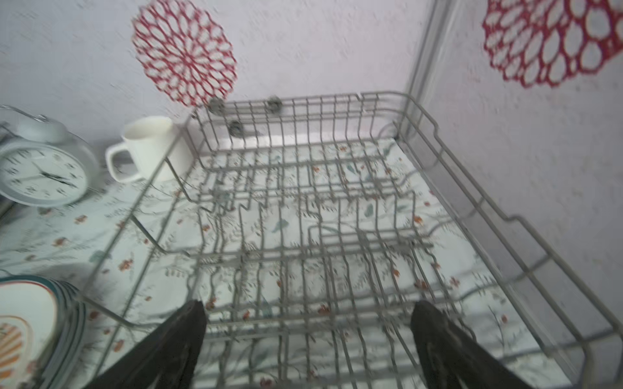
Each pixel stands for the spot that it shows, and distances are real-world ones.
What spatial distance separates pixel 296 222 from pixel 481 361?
0.974 ft

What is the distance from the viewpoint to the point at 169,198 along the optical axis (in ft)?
1.281

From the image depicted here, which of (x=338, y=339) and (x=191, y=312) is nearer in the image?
(x=191, y=312)

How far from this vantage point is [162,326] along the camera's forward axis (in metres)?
0.076

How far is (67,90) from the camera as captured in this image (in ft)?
1.340

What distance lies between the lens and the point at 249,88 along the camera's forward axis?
45.5cm

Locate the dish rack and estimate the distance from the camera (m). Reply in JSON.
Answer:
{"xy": [303, 117], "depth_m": 0.501}

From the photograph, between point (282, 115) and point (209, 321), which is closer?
point (209, 321)

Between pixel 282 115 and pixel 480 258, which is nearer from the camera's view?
pixel 480 258

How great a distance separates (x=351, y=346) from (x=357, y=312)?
0.110ft

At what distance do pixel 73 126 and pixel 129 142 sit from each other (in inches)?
8.43

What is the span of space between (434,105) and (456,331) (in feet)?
1.593

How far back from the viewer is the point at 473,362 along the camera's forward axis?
0.063 metres

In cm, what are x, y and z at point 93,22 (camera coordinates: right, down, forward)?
(-35.1, -25.6, 35.4)

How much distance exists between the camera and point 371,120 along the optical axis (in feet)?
1.711

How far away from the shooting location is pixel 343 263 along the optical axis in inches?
11.99

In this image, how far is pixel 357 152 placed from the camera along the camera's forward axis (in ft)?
1.572

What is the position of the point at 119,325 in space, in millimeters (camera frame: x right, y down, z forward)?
(-217, 145, 250)
